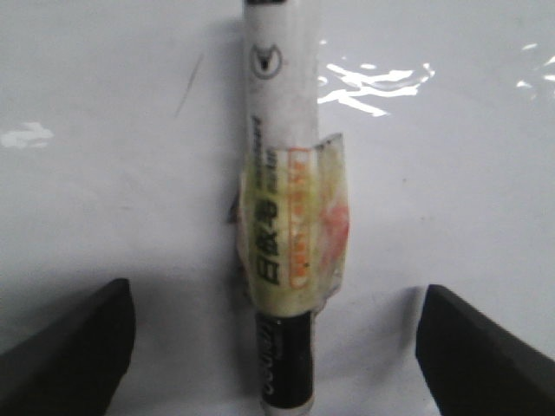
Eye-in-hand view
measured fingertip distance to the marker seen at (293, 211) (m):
0.039
